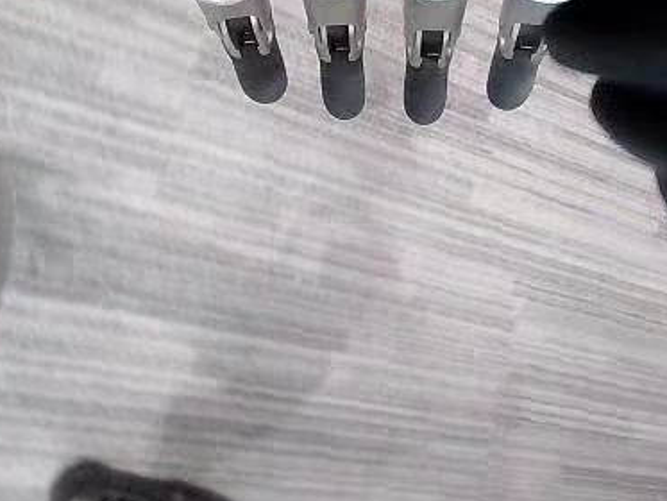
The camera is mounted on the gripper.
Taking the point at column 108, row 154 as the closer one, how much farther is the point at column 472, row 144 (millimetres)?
108
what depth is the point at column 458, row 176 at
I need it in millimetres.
665
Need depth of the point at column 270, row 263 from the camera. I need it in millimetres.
605
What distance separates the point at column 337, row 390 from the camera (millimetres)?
629
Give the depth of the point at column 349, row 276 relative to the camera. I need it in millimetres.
629
